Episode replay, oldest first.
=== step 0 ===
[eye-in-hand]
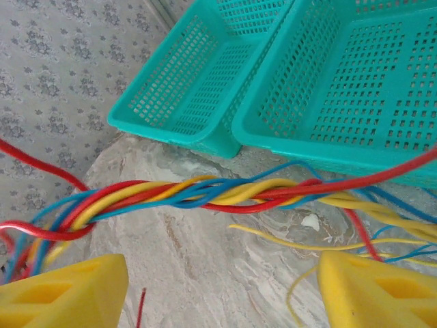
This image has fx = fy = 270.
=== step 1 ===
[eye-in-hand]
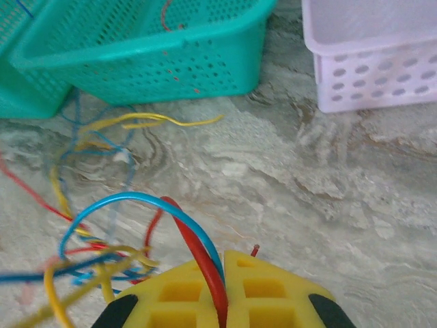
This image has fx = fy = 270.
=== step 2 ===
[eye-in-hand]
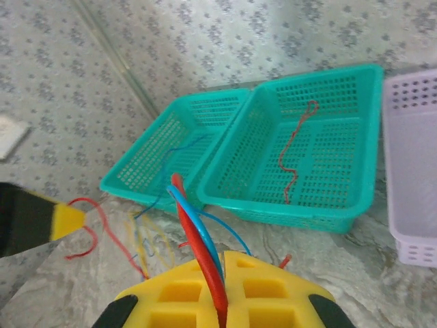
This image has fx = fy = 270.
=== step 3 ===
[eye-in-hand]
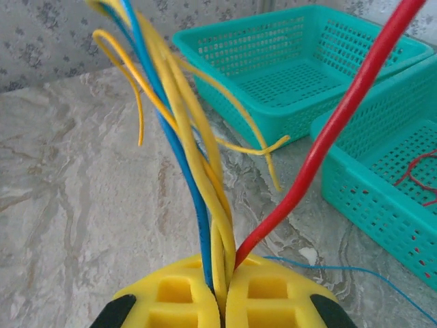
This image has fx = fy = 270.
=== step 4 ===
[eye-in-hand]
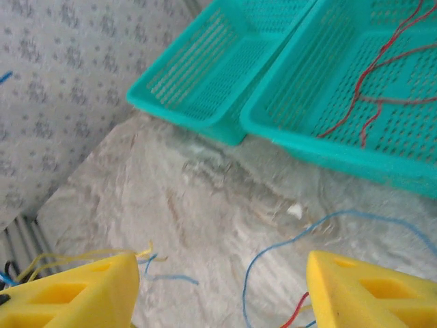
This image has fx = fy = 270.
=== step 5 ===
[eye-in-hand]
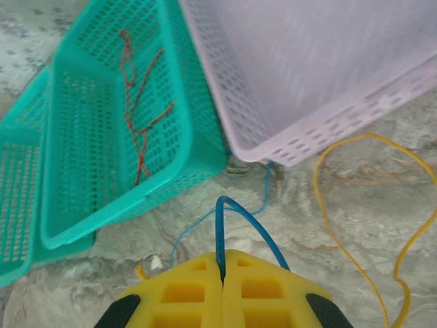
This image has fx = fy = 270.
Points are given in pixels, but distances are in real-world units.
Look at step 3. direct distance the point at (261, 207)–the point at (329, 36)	42.0cm
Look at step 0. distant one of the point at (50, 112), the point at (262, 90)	the point at (50, 112)
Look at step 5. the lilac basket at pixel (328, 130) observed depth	20.7cm
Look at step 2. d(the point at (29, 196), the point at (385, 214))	45.3cm
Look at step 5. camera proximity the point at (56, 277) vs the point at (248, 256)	the point at (248, 256)
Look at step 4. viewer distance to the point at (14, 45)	54.3cm
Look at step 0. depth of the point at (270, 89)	32.7cm
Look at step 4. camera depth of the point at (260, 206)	37.3cm
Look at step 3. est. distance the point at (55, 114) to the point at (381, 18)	63.0cm
